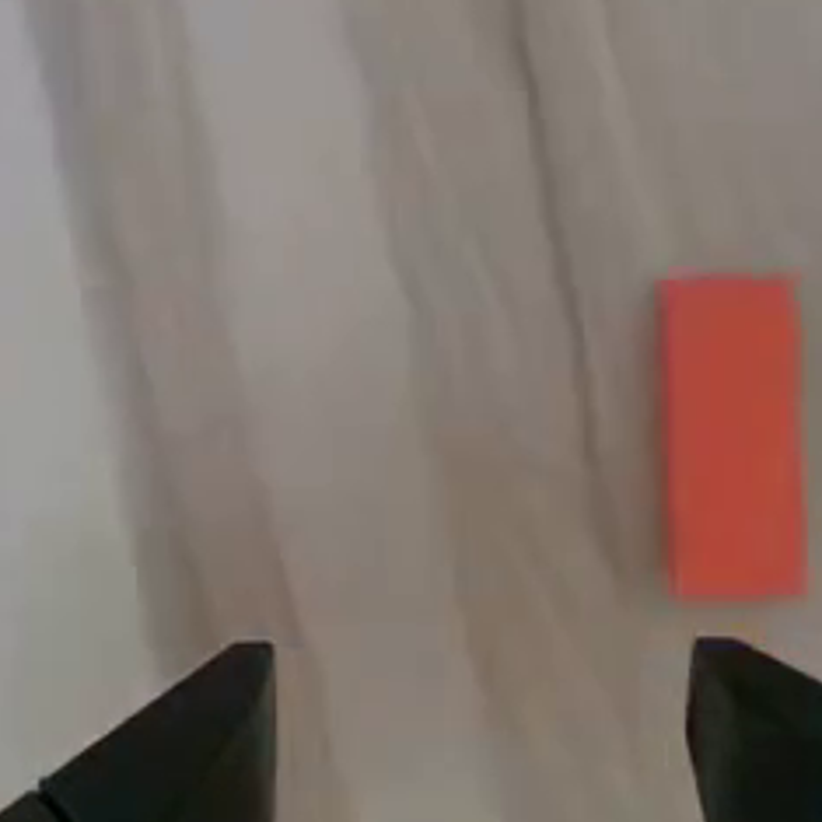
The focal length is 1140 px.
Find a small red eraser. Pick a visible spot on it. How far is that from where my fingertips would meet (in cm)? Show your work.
Where the fingertips would meet: at (474, 678), depth ≈ 11.0 cm
Small red eraser: at (729, 313), depth ≈ 16.8 cm
Ahead = object depth − fingertip depth = 16.8 − 11.0 = 5.8 cm
Right of the fingertips ≈ 4.3 cm
Down from the fingertips ≈ -4.4 cm
Straight-line distance = √(ahead² + right² + down²) = √(5.8² + 4.3² + (-4.4)²) = 8.5 cm
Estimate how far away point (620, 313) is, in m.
0.172
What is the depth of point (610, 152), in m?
0.171
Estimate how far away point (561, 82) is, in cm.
17.1
